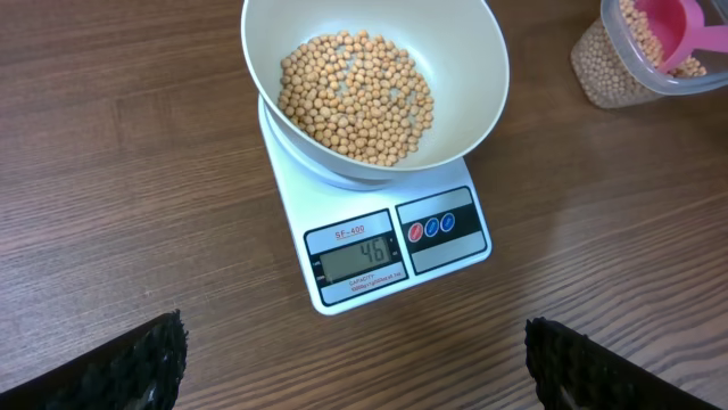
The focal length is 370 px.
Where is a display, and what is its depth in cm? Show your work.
Position in the image: (365, 255)
Edges: (324, 269), (388, 247)
Size in the image = √((388 - 324)² + (269 - 247)²) = 68 px
Actual size ≈ 5.0 cm
Depth = focal length × actual size / size in the image = 370 × 5.0 / 68 = 27.2 cm
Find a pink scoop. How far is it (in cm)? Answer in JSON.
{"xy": [676, 17], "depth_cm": 32.4}
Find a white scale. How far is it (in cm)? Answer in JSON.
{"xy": [385, 237], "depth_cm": 27.7}
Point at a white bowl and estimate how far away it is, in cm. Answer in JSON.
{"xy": [448, 34], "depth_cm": 27.5}
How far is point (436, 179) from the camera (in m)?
0.29
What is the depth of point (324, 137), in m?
0.26
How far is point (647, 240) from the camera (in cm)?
35.6
